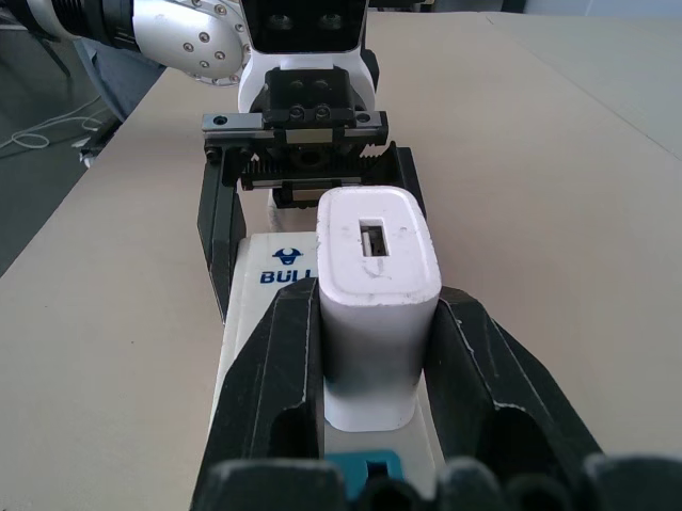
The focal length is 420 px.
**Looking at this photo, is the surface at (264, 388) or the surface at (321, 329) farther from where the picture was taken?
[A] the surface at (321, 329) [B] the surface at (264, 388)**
A

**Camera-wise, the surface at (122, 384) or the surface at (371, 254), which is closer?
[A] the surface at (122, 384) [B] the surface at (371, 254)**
B

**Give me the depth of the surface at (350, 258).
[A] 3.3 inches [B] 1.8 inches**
A

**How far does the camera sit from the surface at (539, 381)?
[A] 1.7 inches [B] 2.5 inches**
B

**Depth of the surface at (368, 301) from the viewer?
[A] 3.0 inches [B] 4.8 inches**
A

